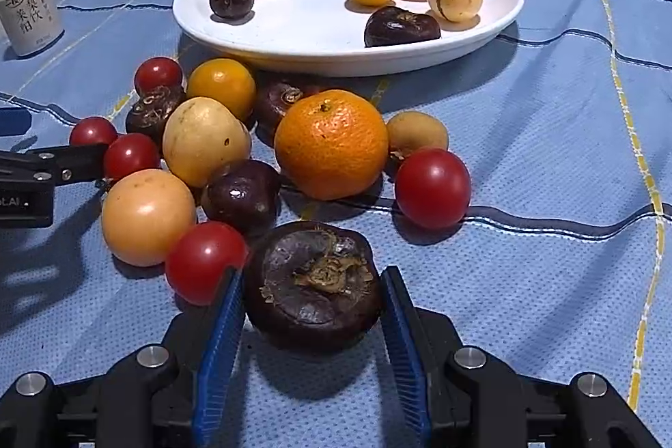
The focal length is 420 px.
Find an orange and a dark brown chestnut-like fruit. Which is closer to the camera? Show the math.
Orange: pixel (331, 142), depth ≈ 15.8 cm
Dark brown chestnut-like fruit: pixel (312, 296), depth ≈ 11.0 cm
Depths: 11.0 < 15.8
Closer: dark brown chestnut-like fruit
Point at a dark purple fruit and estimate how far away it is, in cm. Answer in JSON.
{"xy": [233, 1], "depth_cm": 28.4}
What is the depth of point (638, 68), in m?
0.226
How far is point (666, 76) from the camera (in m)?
0.213
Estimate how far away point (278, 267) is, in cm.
11.5
